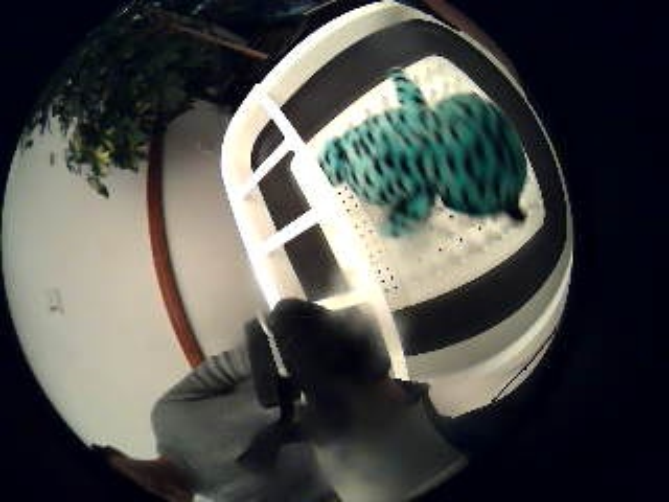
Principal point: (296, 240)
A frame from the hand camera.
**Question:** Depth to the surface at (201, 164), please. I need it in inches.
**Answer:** approximately 40 in

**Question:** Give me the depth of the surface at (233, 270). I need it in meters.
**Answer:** approximately 1.02 m

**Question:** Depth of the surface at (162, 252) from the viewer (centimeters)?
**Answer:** approximately 74 cm

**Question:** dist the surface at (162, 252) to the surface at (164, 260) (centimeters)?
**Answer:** approximately 5 cm

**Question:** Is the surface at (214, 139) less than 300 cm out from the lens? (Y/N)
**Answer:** Y

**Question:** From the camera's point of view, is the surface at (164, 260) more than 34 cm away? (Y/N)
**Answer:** Y

